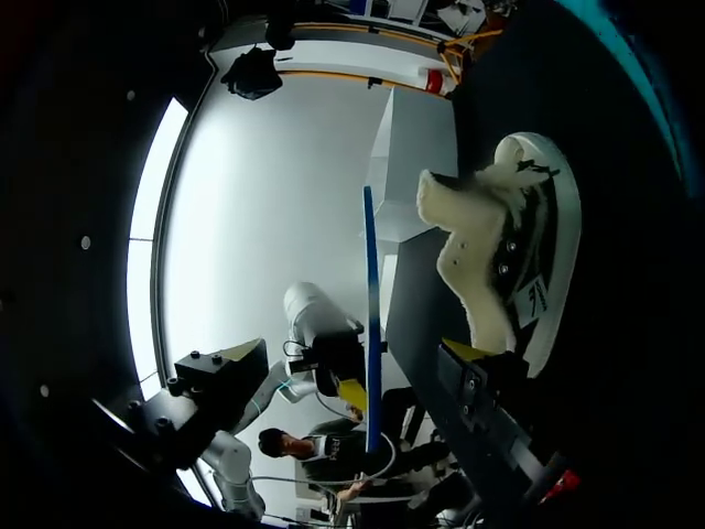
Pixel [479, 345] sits 8in from the camera.
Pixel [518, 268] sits 5in from the camera.
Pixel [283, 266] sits 65in from the camera.
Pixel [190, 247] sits 62in from the camera.
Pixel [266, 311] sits 65in from the camera.
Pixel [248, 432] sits 61in from the camera.
